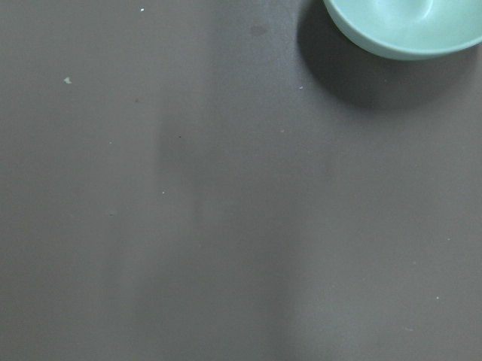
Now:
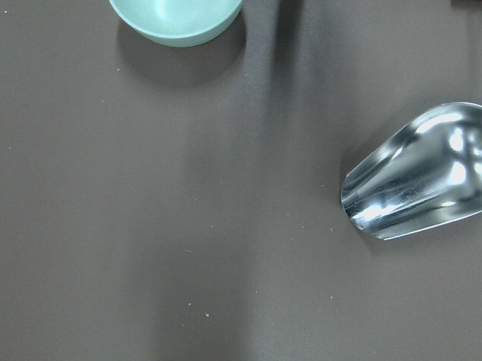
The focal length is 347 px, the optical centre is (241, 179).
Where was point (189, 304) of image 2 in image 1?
out of view
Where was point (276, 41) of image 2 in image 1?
out of view
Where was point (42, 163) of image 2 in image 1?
[204, 214]
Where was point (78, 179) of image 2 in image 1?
[252, 234]
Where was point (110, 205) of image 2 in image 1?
[294, 268]
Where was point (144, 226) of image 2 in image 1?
[339, 294]
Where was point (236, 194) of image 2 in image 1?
[460, 254]
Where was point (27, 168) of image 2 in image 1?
[185, 219]
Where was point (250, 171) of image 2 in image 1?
[478, 225]
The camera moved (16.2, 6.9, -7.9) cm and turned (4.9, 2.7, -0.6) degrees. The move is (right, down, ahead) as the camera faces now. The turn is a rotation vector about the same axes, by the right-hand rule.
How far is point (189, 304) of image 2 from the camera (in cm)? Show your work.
Match in image 1: out of view, so can't triangulate
Depth by eye ≈ 34.1 cm
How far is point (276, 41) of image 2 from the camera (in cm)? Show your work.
Match in image 1: out of view, so can't triangulate
Depth by eye ≈ 36.8 cm
